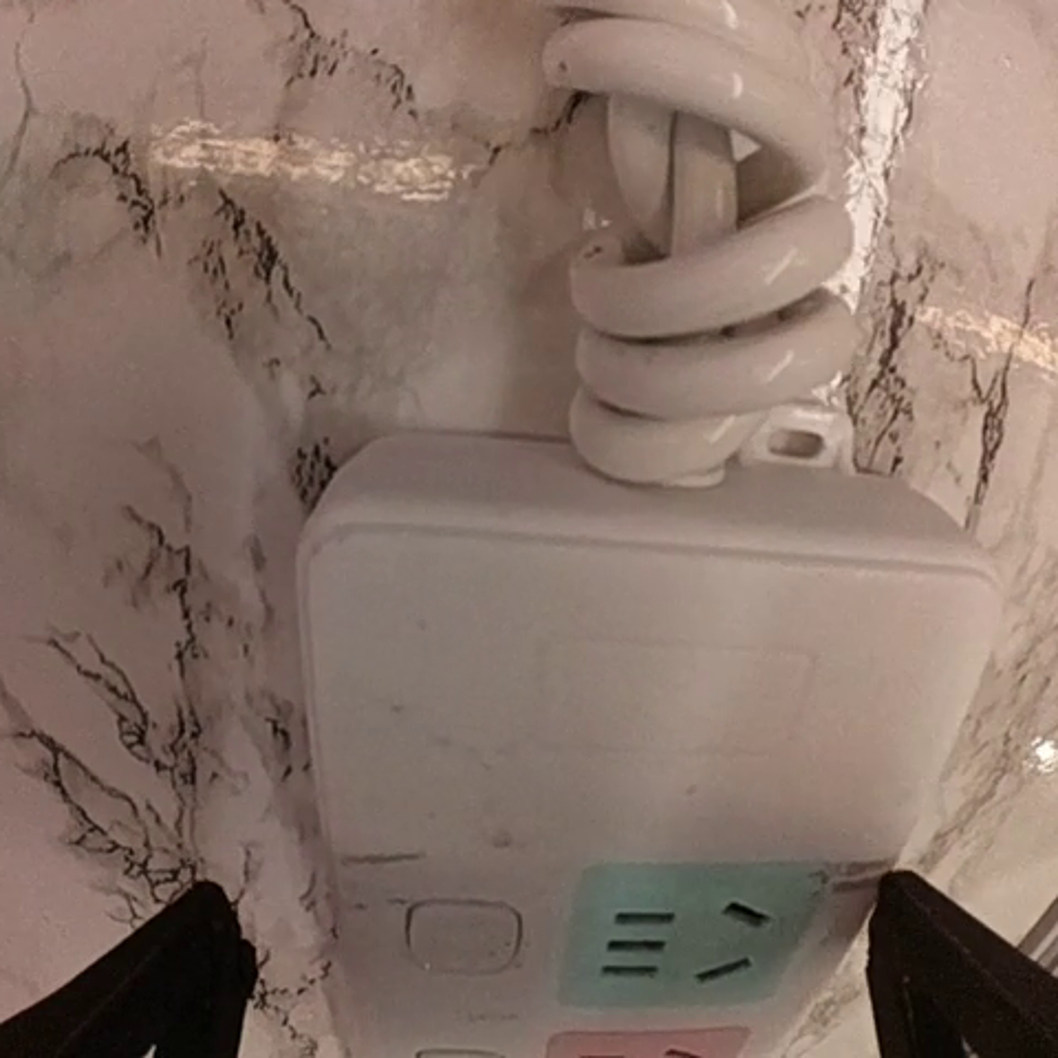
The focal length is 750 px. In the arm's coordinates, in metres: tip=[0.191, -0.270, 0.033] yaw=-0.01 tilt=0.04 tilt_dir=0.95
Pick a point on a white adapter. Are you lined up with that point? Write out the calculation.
White adapter: pixel (633, 728)
Going straight down, the gripper lands at: (554, 931)
Error right in the image ≈ 0.009 m
Error up in the image ≈ 0.037 m
Image right, in the arm's axes = (cos(yaw), sin(yaw)) = (cos(-0.01), sin(-0.01)) = (1.000, -0.010)
Image up, in the arm's axes = (-sin(yaw), cos(yaw)) = (0.010, 1.000)
Move = error right * image right + error up * image up = 0.009 * (1.000, -0.010) + 0.037 * (0.010, 1.000) = (0.009, 0.037) m
Goal = tip + move = (0.191, -0.270) + (0.009, 0.037) = (0.200, -0.233) m
Distance to move = sqrt(0.009^2 + 0.037^2) = 0.038 m
Lined up (within 0.02 m)? 0.038 >= 0.02, so no
